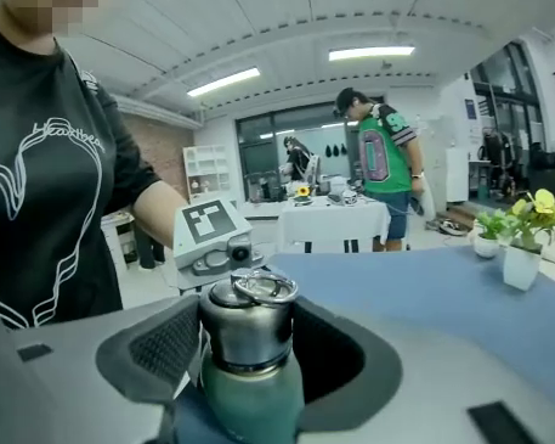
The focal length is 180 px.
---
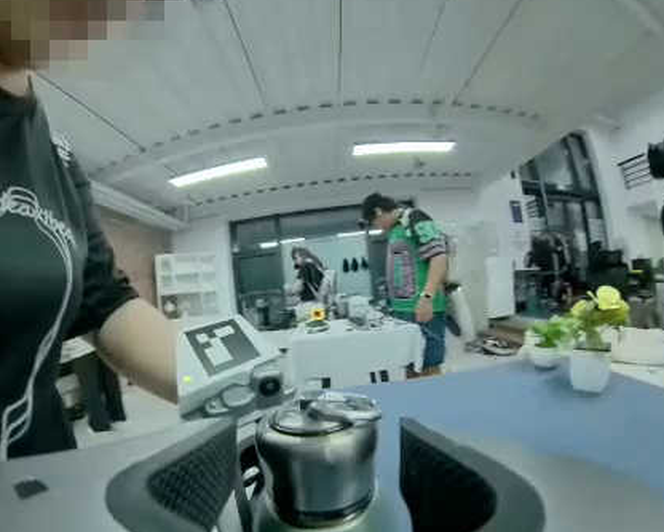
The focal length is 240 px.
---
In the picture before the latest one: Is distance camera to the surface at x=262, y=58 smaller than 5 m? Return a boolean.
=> True
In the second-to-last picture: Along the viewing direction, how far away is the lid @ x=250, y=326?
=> 0.09 m.
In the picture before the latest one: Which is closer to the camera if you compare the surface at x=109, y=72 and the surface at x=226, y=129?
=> The surface at x=109, y=72.
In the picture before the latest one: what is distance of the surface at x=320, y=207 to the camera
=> 1.26 m.
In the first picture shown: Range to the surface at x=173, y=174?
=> 3.49 m.
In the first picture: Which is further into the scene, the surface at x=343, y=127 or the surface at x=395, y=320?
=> The surface at x=343, y=127.
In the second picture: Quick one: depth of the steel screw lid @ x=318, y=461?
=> 0.07 m.
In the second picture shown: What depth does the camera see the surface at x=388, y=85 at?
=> 2.09 m.
